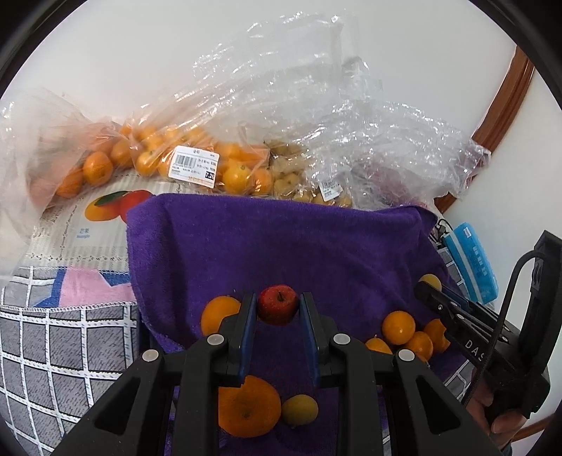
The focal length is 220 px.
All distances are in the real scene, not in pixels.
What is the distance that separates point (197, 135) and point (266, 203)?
109 millimetres

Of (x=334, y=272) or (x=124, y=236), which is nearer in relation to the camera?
(x=124, y=236)

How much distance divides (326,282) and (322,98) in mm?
210

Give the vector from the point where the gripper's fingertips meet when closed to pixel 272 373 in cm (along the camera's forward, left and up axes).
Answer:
(0.1, 0.3, -5.6)

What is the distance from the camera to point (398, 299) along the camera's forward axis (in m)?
0.204

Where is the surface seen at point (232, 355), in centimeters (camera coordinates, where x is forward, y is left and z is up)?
(7.2, 1.7, -4.2)

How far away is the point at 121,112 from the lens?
18.6 cm

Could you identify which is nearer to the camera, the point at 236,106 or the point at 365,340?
the point at 365,340

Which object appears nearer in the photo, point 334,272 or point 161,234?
point 161,234

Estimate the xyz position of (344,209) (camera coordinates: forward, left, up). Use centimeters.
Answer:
(21.9, -7.1, 3.6)

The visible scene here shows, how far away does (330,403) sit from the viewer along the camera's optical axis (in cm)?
12.7

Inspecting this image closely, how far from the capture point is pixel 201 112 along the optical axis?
7.28 inches

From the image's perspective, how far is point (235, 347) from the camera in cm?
7.3

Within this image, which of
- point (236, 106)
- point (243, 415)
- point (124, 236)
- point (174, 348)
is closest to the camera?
point (243, 415)

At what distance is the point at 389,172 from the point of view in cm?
23.2

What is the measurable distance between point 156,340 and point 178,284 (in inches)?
1.88

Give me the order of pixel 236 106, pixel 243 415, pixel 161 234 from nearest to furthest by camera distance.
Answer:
pixel 243 415 → pixel 161 234 → pixel 236 106

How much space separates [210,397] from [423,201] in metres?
0.428

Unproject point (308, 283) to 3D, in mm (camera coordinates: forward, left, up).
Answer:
(188, -28, -35)

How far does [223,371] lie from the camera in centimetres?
6.5

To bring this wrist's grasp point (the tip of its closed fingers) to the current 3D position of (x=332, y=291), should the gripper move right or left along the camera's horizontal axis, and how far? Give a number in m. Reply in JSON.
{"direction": "right", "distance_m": 0.051}

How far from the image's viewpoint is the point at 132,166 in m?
0.205

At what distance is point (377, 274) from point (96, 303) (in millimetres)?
266

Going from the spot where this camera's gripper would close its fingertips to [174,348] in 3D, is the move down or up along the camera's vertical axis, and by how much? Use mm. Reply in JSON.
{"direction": "down", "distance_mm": 28}

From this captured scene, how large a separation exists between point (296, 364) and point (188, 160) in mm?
211

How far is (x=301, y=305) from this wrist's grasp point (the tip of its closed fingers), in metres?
0.027

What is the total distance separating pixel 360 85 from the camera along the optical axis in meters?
0.218
